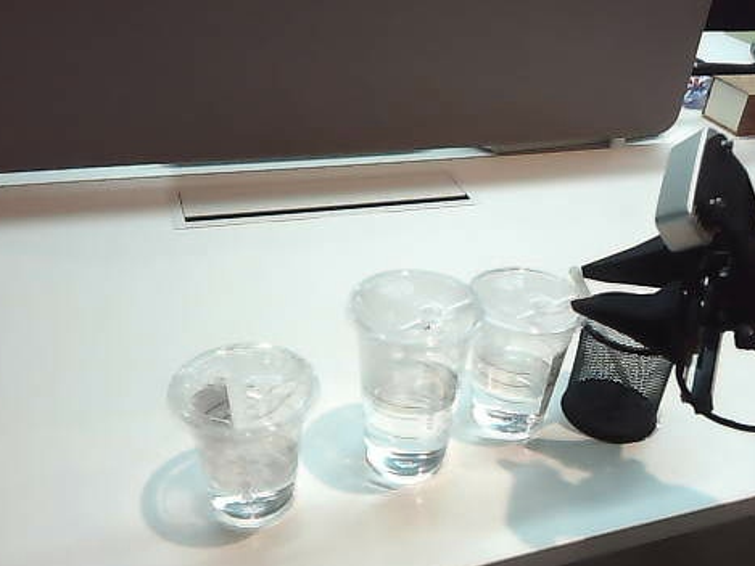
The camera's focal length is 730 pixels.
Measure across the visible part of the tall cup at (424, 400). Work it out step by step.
Physical size ≈ 16.0 cm
Opposite edges: (410, 270), (432, 473)
Size in the image = √((432 - 410)² + (473 - 270)²) = 204 px
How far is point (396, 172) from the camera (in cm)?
106.3
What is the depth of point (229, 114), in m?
0.966
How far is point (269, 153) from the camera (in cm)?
101.9
